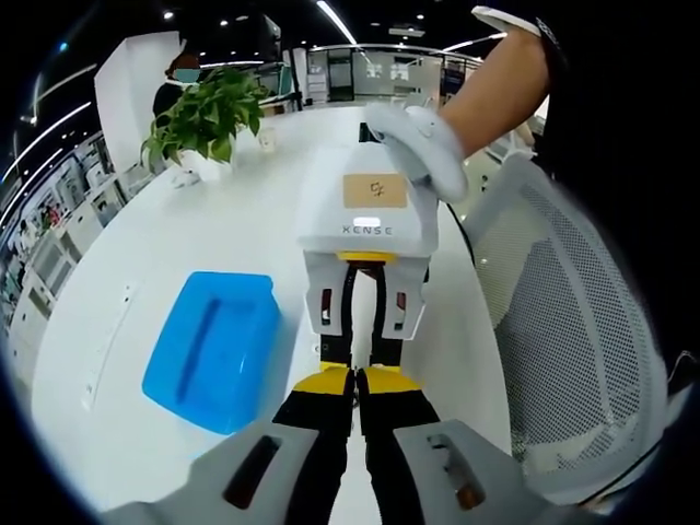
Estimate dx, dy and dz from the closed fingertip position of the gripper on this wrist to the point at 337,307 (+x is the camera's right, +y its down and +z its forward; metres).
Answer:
(-0.016, -0.028, 0.043)

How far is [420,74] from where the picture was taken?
4.21 m

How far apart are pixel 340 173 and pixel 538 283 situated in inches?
10.82

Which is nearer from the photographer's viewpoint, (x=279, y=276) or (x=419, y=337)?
(x=419, y=337)

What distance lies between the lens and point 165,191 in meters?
0.58

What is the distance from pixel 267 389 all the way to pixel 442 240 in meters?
0.32

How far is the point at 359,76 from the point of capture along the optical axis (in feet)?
15.28

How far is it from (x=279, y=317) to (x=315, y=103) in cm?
703.5

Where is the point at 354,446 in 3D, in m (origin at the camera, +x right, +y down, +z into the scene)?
(0.000, 0.162, 0.158)

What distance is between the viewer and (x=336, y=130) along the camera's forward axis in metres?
0.84

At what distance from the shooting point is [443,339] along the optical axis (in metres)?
0.23

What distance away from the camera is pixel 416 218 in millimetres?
87

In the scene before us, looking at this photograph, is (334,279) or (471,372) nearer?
(334,279)

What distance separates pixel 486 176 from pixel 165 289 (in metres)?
2.79

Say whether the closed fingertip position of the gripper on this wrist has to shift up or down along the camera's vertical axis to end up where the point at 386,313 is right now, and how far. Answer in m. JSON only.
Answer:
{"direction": "up", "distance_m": 0.025}

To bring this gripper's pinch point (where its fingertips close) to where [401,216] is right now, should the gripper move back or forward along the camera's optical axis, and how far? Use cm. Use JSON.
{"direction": "back", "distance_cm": 2.9}

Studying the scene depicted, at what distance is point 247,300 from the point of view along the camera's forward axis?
0.26 metres

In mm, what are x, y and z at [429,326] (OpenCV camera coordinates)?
(83, 70, 243)

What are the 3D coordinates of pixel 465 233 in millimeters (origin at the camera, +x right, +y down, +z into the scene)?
(188, -52, 361)

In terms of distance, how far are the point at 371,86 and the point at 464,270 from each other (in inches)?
258.84

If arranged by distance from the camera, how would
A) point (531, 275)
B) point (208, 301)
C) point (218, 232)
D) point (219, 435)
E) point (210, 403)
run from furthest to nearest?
point (218, 232), point (208, 301), point (531, 275), point (210, 403), point (219, 435)

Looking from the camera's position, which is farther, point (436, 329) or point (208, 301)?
point (208, 301)

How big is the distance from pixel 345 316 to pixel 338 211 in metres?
0.09

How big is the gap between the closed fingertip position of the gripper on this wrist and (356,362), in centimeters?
11.1

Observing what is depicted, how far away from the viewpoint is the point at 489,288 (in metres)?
0.30

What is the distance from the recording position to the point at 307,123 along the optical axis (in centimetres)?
103.4

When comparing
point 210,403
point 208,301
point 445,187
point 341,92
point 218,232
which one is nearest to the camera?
point 445,187
